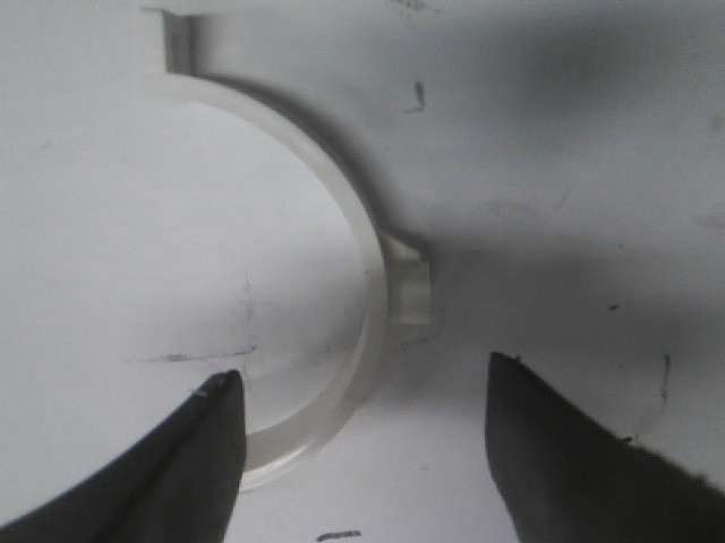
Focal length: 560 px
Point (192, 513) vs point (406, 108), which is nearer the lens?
point (192, 513)
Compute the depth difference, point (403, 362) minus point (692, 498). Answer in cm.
10.9 centimetres
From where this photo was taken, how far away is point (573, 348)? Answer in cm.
17.5 centimetres
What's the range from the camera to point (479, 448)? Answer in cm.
18.4 centimetres
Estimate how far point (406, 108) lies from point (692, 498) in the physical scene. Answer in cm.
11.9 centimetres
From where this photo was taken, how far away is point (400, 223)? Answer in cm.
16.6 centimetres
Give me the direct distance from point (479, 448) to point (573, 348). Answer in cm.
4.5 centimetres
